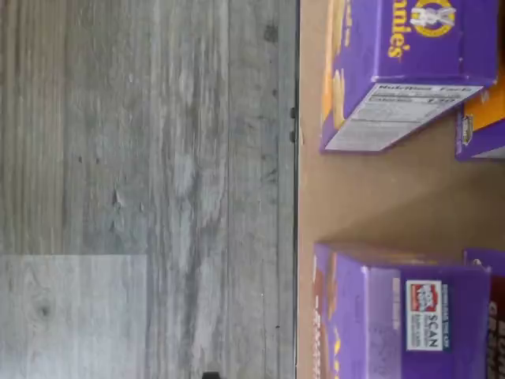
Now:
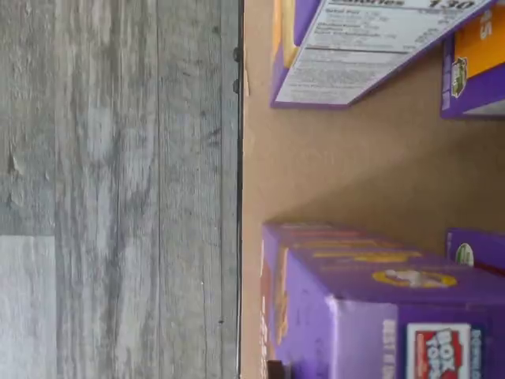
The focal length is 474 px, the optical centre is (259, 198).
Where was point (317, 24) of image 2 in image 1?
[360, 109]
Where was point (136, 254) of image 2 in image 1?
[210, 270]
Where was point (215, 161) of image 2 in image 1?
[272, 195]
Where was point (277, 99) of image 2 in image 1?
[326, 148]
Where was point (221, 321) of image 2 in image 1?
[277, 326]
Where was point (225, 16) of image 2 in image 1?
[281, 82]
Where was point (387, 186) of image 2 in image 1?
[414, 214]
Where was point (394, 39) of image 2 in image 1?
[409, 115]
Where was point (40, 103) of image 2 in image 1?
[138, 151]
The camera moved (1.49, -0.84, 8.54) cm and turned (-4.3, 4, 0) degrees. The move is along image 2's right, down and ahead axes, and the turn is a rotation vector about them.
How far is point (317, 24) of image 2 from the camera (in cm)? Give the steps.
Same point in image 1: (360, 109)
Lens distortion: small
Without the rotation = (360, 109) rotated by (4.3, -4, 0) degrees = (327, 73)
Shift in y = 73 - 24 = 49 px
Pixels from centre = 73 - 198 = -125 px
Depth = (focal length × move down - pixels from centre × move ahead) / shift = (474 × (-0.84) - (-125) × 8.54) / 49 = (-398.16 - (-1067.5)) / 49 = 669.34 / 49 = 13.7 cm
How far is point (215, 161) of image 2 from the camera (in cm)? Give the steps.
Same point in image 1: (272, 195)
Lens distortion: small
Without the rotation = (272, 195) rotated by (4.3, -4, 0) degrees = (239, 159)
Shift in x = 239 - 215 = 24 px
Pixels from centre = 239 - 259 = -20 px
Depth = (focal length × move right - pixels from centre × move ahead) / shift = (474 × 1.49 - (-20) × 8.54) / 24 = (706.26 - (-170.8)) / 24 = 877.06 / 24 = 36.5 cm
